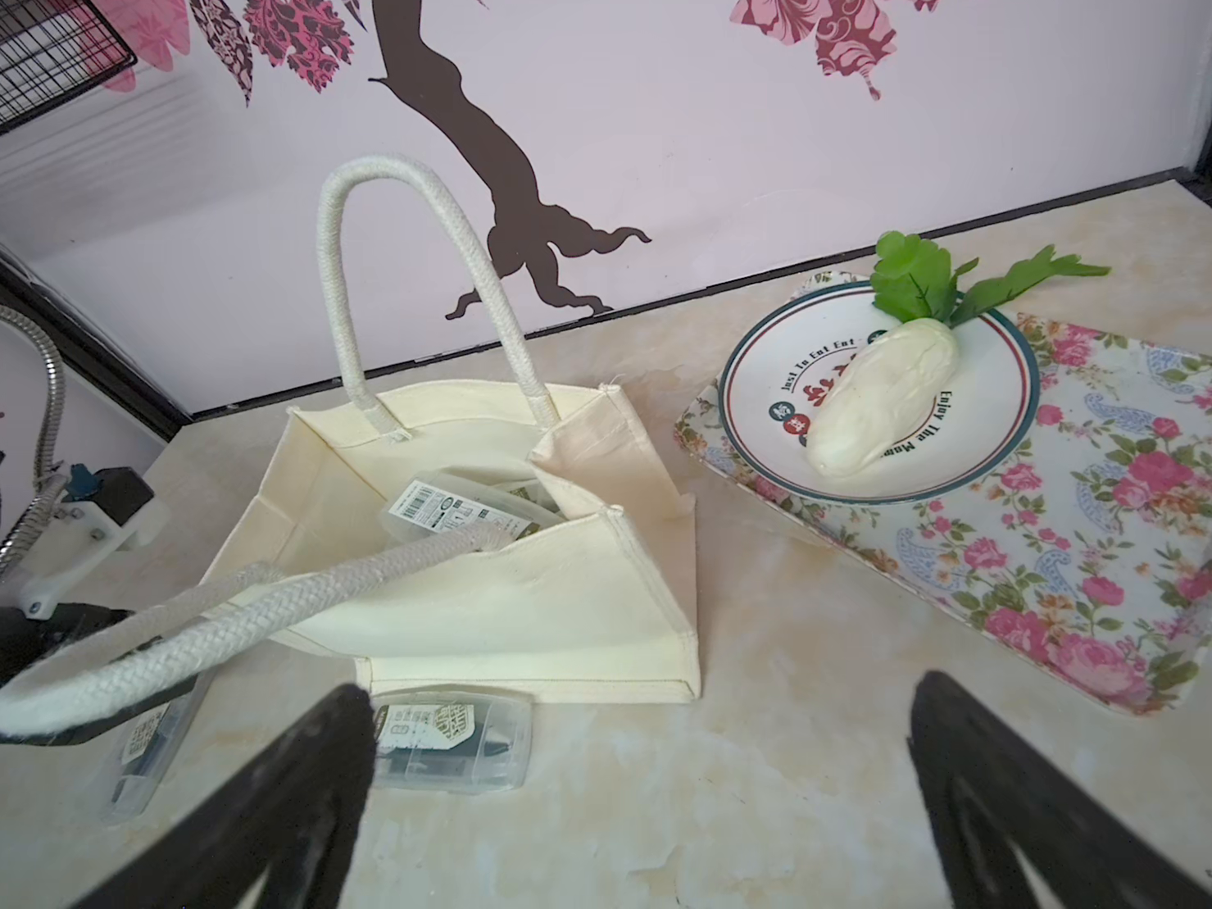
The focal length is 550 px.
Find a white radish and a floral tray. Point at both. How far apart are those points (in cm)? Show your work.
White radish: at (878, 402), depth ≈ 33.2 cm
Floral tray: at (1085, 552), depth ≈ 28.9 cm
Difference in the image plane ≈ 11.7 cm
Depth difference = 33.2 - 28.9 = 4.3 cm
Distance = √(difference in the image plane² + depth difference²) = √(11.7² + 4.3²) = 12.5 cm
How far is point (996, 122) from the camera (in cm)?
47.9
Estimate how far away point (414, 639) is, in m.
0.29
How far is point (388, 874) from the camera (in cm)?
29.4
